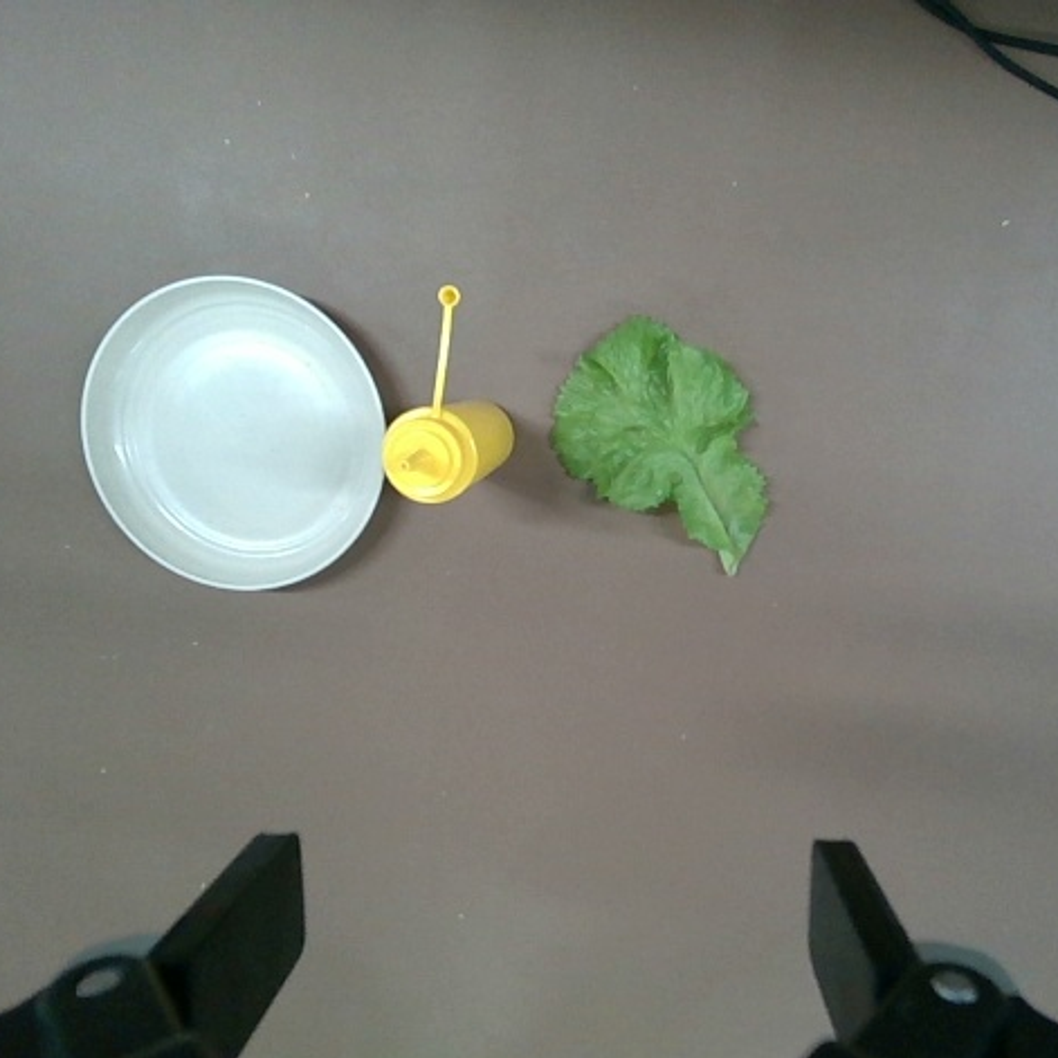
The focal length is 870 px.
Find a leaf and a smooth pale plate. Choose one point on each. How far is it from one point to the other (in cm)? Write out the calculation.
Leaf: pixel (652, 409), depth ~ 54.7 cm
Smooth pale plate: pixel (234, 421), depth ~ 56.5 cm
Gap in the image plane ~ 27.2 cm
Depth gap = 56.5 - 54.7 = 1.8 cm
Total distance = sqrt(gap in the image plane**2 + depth gap**2) = sqrt(27.2**2 + 1.8**2) = 27.3 cm
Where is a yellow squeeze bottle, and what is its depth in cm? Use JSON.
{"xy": [443, 448], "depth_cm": 41.5}
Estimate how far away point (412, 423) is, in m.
0.42
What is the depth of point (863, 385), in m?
0.55
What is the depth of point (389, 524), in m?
0.58
